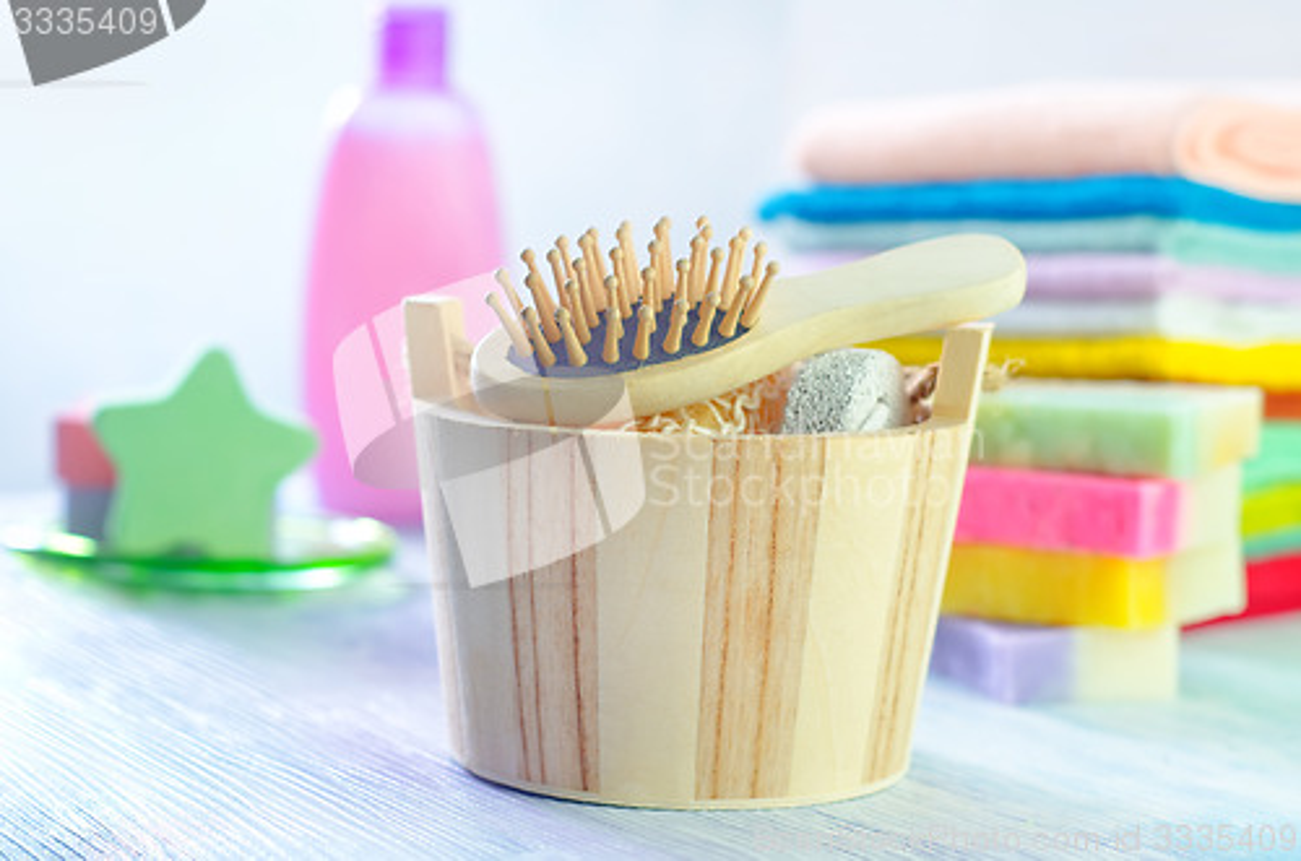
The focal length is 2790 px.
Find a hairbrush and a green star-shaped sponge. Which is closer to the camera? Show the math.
Hairbrush: at (711, 318), depth ≈ 75.7 cm
Green star-shaped sponge: at (199, 469), depth ≈ 107.2 cm
Compare the depths: 75.7 < 107.2
Answer: hairbrush
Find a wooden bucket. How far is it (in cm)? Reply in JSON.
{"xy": [683, 596], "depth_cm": 74.7}
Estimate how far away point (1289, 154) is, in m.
1.020
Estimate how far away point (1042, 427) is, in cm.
93.2
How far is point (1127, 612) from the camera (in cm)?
91.0
